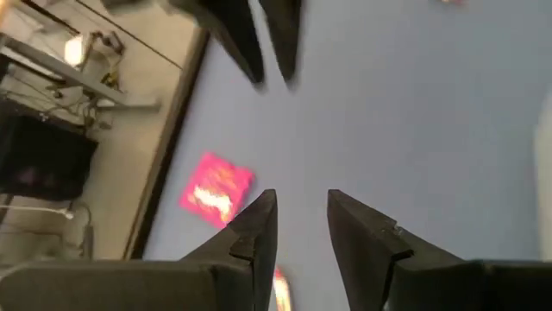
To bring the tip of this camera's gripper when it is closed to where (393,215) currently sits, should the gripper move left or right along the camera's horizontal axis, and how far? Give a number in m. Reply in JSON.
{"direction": "right", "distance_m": 0.089}

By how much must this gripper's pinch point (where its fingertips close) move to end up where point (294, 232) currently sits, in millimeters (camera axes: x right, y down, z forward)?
(6, 54, 165)

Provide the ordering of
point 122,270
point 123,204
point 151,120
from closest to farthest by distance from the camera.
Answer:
point 122,270 < point 123,204 < point 151,120

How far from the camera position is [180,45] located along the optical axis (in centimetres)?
206.0

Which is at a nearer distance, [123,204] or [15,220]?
[123,204]

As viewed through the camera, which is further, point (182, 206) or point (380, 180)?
point (182, 206)

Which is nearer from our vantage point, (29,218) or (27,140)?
(27,140)

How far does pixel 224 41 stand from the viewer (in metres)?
0.18

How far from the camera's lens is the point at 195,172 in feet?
1.17

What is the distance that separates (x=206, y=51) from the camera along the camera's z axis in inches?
17.19

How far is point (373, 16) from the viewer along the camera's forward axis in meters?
0.31

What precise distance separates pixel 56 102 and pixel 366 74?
3.07m

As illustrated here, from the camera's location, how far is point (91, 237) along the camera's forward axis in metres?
1.86

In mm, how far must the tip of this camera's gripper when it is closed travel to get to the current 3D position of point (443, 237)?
166

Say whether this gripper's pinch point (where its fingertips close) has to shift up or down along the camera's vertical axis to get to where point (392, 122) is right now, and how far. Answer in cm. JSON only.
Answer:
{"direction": "up", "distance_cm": 5.3}

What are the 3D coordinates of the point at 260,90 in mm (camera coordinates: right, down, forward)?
(-23, -86, 357)

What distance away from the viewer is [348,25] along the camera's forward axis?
323mm

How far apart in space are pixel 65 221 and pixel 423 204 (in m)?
2.53

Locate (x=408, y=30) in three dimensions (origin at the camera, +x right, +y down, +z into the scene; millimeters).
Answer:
(134, -131, 285)

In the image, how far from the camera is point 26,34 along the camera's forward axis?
2.74m

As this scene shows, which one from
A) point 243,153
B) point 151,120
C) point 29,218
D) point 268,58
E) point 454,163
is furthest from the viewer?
point 29,218

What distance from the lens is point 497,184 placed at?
0.21 m

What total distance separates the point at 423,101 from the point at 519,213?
115 millimetres

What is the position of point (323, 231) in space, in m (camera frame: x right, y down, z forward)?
(0.043, 0.069, 0.262)

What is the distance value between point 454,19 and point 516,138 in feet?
0.42

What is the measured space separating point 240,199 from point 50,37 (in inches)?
139.57

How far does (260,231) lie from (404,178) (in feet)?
0.68
